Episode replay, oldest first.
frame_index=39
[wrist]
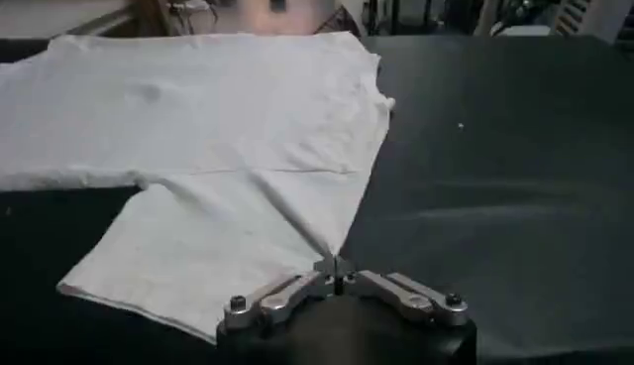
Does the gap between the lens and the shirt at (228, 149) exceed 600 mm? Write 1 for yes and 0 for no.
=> 0
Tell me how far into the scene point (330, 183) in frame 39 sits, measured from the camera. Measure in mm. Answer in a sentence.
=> Relative to the camera, point (330, 183) in frame 39 sits at a depth of 293 mm.
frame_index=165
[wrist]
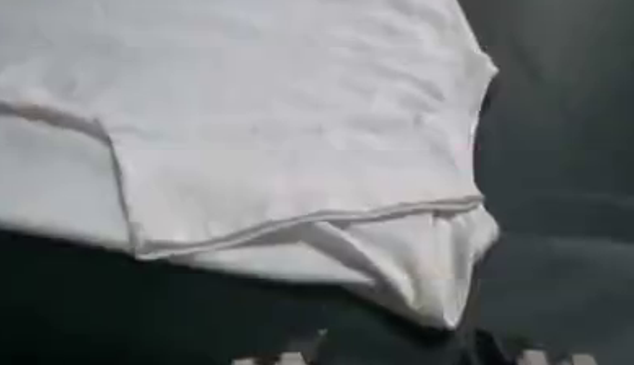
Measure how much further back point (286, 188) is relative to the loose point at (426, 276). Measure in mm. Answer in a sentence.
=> Relative to the loose point at (426, 276), point (286, 188) is further back by 52 mm.
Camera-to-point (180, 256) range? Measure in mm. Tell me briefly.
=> Point (180, 256) appears at a camera distance of 281 mm.
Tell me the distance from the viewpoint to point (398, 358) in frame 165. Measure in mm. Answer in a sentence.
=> From the look of it, point (398, 358) in frame 165 is 232 mm from the camera.
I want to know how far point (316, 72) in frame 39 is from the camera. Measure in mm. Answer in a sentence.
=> Seen from the camera, point (316, 72) in frame 39 lies at a depth of 470 mm.
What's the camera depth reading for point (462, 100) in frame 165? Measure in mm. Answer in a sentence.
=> From the lens, point (462, 100) in frame 165 is about 359 mm away.
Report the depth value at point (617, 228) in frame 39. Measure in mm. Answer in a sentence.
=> Point (617, 228) in frame 39 has a depth from the camera of 245 mm.
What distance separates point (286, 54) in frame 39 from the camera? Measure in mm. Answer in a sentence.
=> The z-distance from the camera to point (286, 54) in frame 39 is 523 mm.
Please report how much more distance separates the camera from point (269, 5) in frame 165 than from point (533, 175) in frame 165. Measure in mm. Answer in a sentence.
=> The additional distance from the camera to point (269, 5) in frame 165, beyond point (533, 175) in frame 165, is 163 mm.
